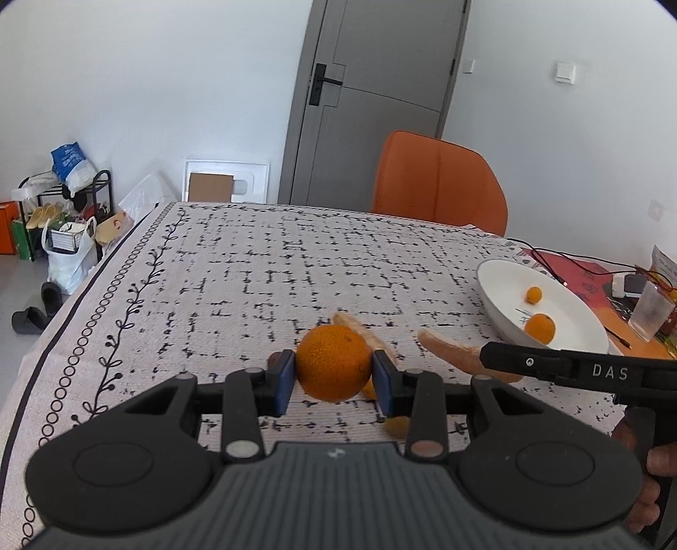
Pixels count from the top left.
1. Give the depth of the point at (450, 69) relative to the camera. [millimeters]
approximately 1440 mm
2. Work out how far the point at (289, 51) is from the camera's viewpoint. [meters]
approximately 1.268 m
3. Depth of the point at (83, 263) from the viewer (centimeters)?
approximately 116.7 cm
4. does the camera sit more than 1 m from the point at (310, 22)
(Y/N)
Y
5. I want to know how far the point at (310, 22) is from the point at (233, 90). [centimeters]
approximately 53.6 cm
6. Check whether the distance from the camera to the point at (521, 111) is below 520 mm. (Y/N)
N
